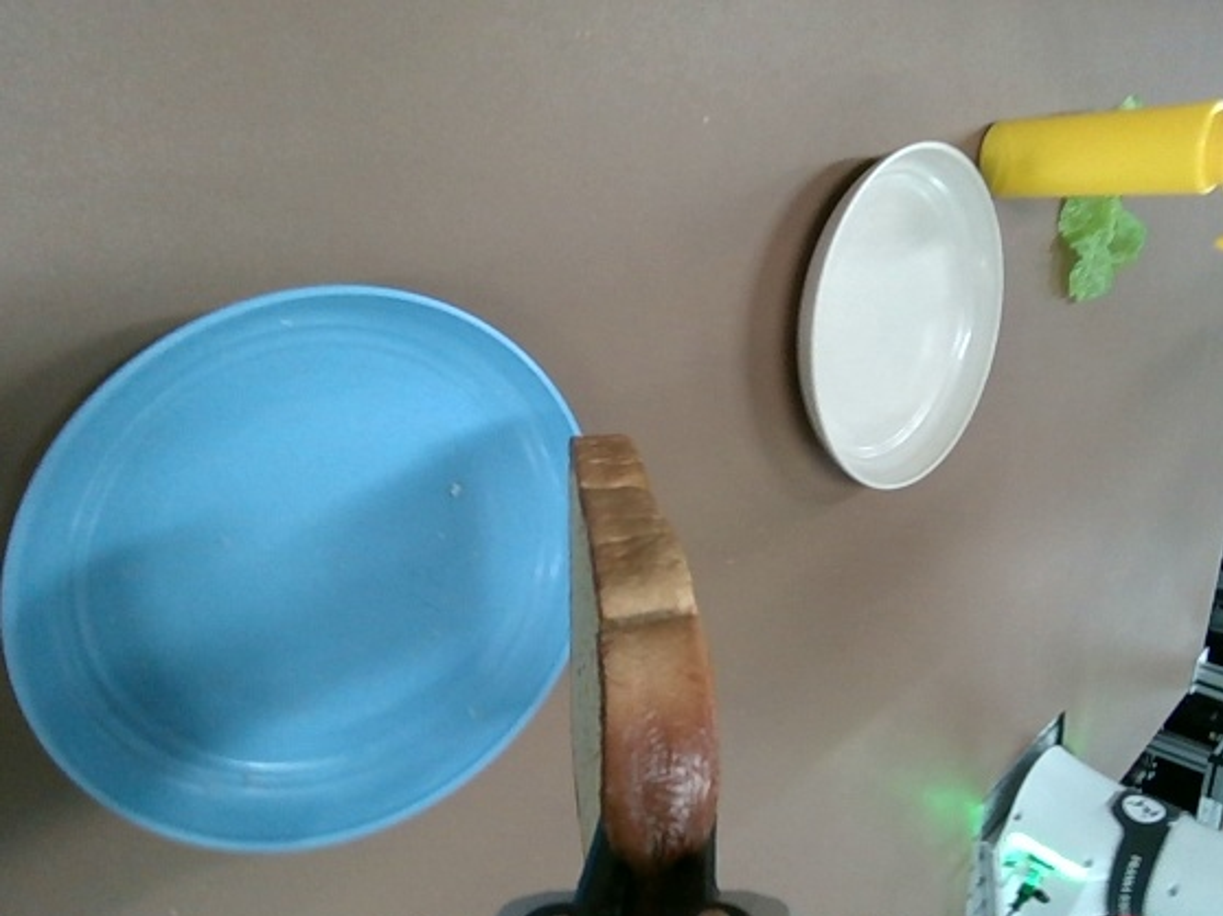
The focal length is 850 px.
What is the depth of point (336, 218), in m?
0.281
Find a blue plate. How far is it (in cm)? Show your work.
Location: (290, 553)
Opposite edges: (275, 848), (298, 290)
Span in the image = √((298 − 275)² + (848 − 290)²) = 558 px
True span ≈ 18.7 cm
Depth = focal length × true span / span in the image = 850 × 18.7 / 558 = 28.5 cm
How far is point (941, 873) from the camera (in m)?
0.830
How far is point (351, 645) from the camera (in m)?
0.312
